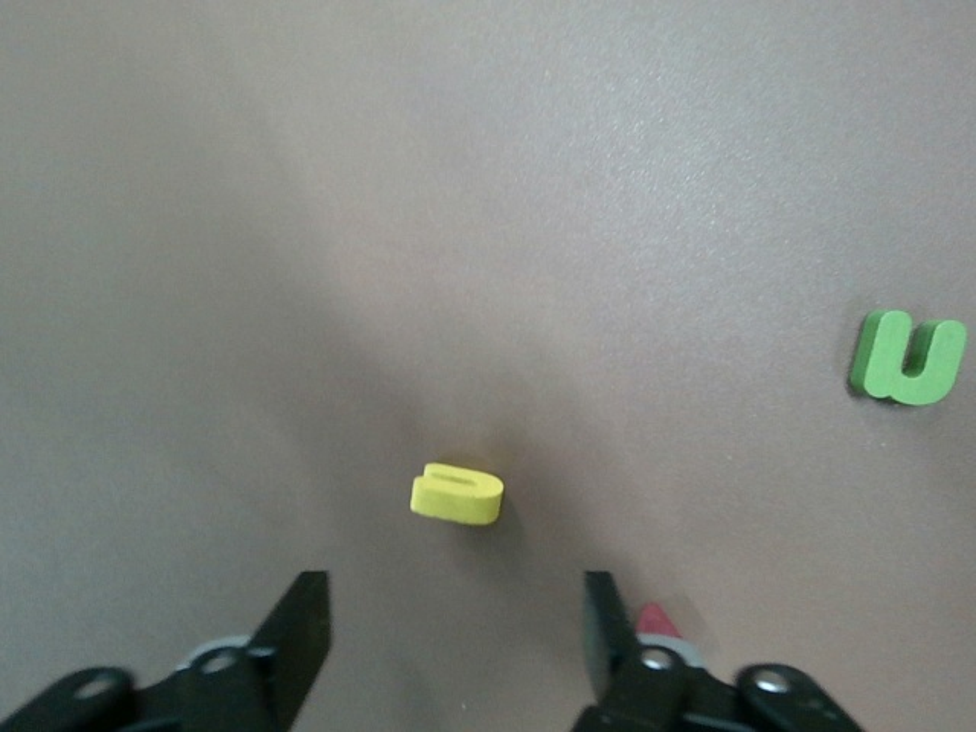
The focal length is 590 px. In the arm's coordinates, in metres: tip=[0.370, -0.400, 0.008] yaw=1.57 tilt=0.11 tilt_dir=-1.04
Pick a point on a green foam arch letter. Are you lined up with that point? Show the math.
Green foam arch letter: at (912, 374)
Where the gripper would land: (463, 570)
Gap right in the picture ≈ 0.124 m
Gap up in the picture ≈ 0.060 m
Picture right, in the arm's axes = (cos(yaw), sin(yaw)) = (cos(1.57), sin(1.57)) = (0.001, 1.000)
Picture up, in the arm's axes = (-sin(yaw), cos(yaw)) = (-1.000, 0.001)
Move = gap right × picture right + gap up × picture up = 0.124 × (0.001, 1.000) + 0.060 × (-1.000, 0.001) = (-0.060, 0.124) m
New position = tip + move = (0.370, -0.400) + (-0.060, 0.124) = (0.310, -0.276) m
Distance to move = √((-0.060)² + 0.124²) = 0.138 m
Lined up (within 0.02 m)? 0.138 ≥ 0.02, so no
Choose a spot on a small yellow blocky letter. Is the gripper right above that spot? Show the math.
Small yellow blocky letter: at (452, 494)
Where the gripper would land: (463, 570)
Gap right in the picture ≈ 0.001 m
Gap up in the picture ≈ 0.032 m
Picture right, in the arm's axes = (cos(yaw), sin(yaw)) = (cos(1.57), sin(1.57)) = (0.001, 1.000)
Picture up, in the arm's axes = (-sin(yaw), cos(yaw)) = (-1.000, 0.001)
Move = gap right × picture right + gap up × picture up = 0.001 × (0.001, 1.000) + 0.032 × (-1.000, 0.001) = (-0.032, 0.001) m
New position = tip + move = (0.370, -0.400) + (-0.032, 0.001) = (0.338, -0.399) m
Distance to move = √((-0.032)² + 0.001²) = 0.032 m
Lined up (within 0.02 m)? 0.032 ≥ 0.02, so no
